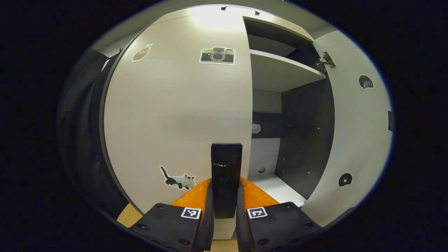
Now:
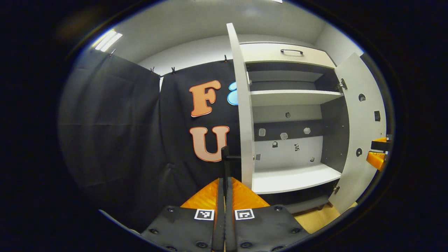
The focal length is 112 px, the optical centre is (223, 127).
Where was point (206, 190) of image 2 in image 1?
on the gripper
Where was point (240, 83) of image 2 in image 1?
moved
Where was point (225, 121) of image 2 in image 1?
hidden
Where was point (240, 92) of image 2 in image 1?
moved
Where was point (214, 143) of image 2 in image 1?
hidden
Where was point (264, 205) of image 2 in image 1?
on the gripper
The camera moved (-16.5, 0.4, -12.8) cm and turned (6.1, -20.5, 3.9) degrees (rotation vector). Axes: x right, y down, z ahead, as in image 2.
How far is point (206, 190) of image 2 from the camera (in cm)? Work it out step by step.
In image 1: it moves with the camera, so can't triangulate
Depth by eye ~ 9.1 cm
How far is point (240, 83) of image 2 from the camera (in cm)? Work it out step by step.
In image 1: it moved, so can't triangulate
Depth by eye ~ 13.2 cm
